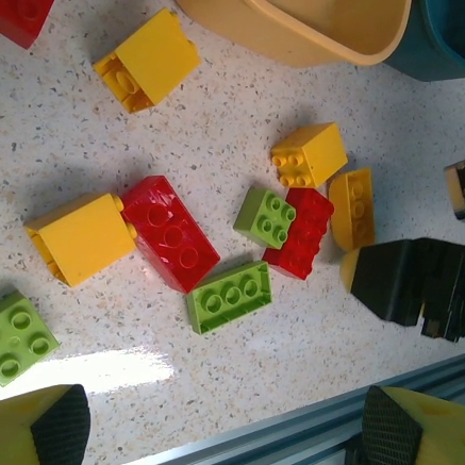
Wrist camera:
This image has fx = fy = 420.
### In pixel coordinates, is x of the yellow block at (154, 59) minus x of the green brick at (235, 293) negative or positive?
negative

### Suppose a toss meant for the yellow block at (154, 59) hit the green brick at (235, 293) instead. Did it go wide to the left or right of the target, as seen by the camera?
right

